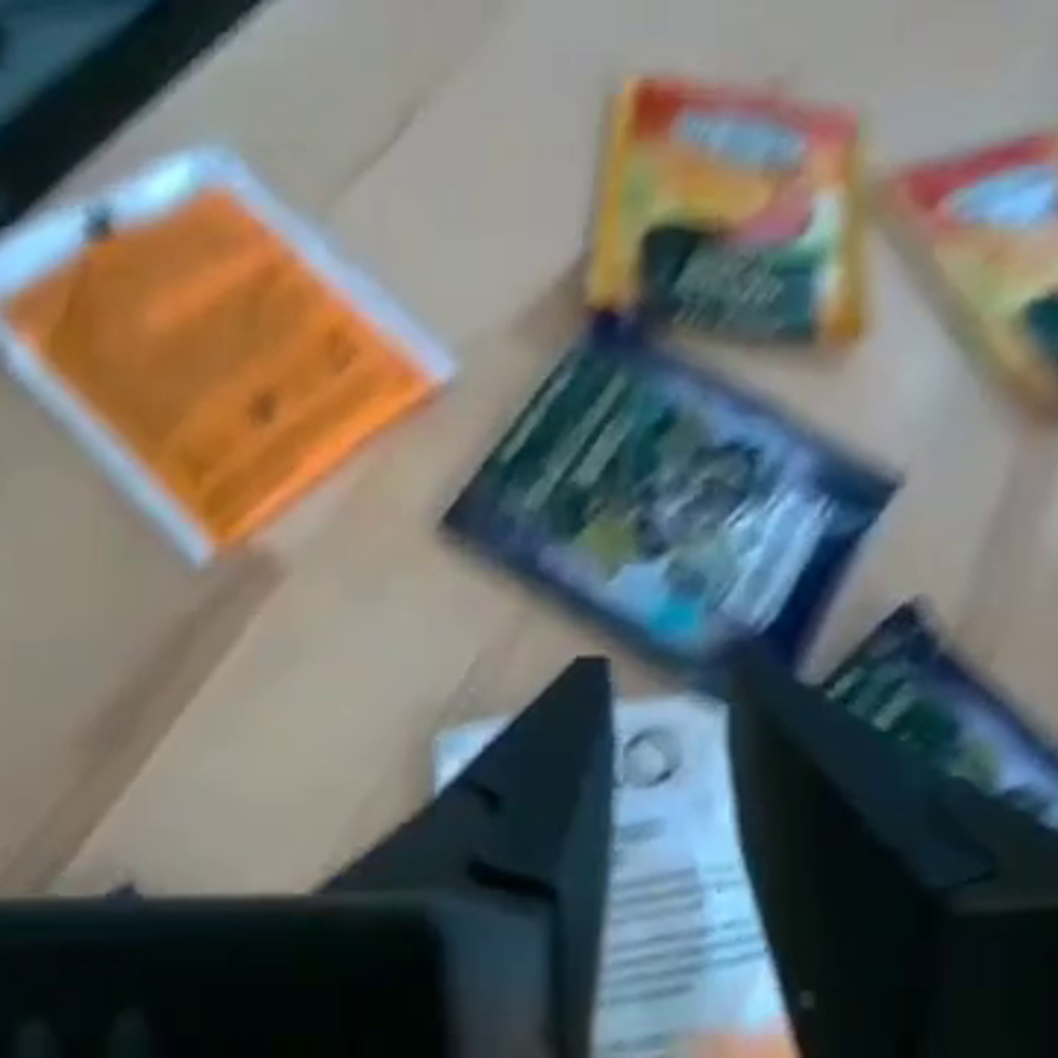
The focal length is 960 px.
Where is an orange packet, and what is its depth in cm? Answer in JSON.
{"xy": [213, 351], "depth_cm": 19.4}
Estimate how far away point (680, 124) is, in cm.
24.1
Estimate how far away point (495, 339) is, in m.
0.209
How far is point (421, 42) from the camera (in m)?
0.241
